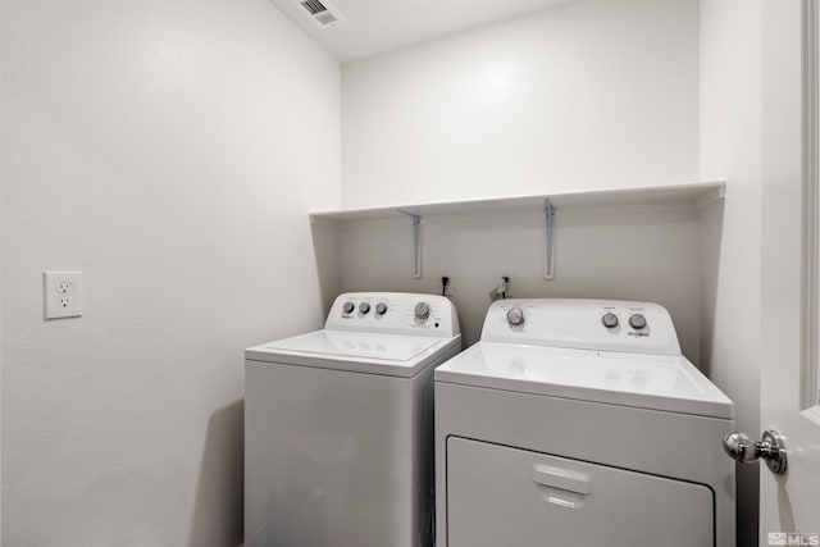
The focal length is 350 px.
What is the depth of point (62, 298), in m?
0.932
